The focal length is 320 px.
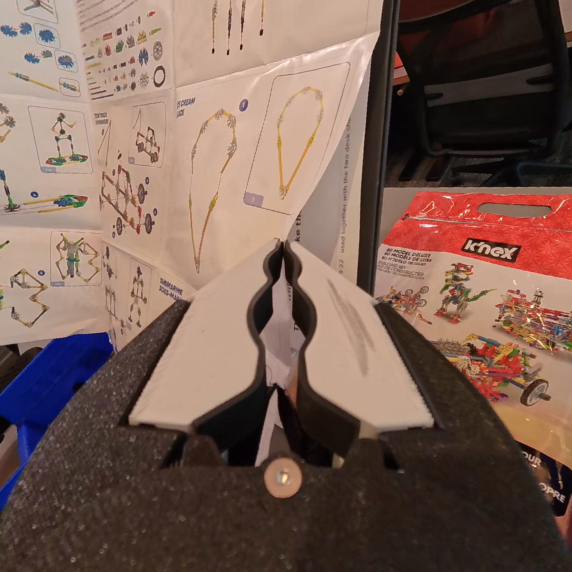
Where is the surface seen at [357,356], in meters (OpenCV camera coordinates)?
(0.018, 0.017, 0.079)

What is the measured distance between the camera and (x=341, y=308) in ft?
0.31

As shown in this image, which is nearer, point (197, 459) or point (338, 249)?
point (197, 459)

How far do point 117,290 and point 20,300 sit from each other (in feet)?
0.37

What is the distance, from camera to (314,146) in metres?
0.14

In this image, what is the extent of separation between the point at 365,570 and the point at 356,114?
0.488 feet

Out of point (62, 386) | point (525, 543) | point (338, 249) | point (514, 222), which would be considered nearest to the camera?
point (525, 543)

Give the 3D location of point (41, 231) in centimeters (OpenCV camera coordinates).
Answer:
(-27.6, -6.2, 35.6)

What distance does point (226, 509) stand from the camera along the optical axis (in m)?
0.05

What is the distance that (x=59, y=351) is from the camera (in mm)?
557

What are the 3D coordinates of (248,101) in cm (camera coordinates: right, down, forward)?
(-2.1, -10.7, 17.8)

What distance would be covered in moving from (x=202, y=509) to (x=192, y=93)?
9.68 inches

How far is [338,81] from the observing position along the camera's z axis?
0.440ft

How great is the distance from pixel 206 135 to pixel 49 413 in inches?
23.65

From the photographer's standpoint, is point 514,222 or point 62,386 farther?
point 62,386

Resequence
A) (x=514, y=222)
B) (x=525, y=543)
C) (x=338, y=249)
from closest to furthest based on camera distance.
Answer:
1. (x=525, y=543)
2. (x=338, y=249)
3. (x=514, y=222)

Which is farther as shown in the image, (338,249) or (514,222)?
(514,222)

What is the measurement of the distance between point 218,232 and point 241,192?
3.4 centimetres

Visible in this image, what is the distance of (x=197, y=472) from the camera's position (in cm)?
5.3

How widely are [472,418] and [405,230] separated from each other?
1.304ft

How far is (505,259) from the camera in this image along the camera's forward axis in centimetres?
33.7

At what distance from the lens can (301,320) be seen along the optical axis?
106mm

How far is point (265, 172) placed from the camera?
16.7 centimetres
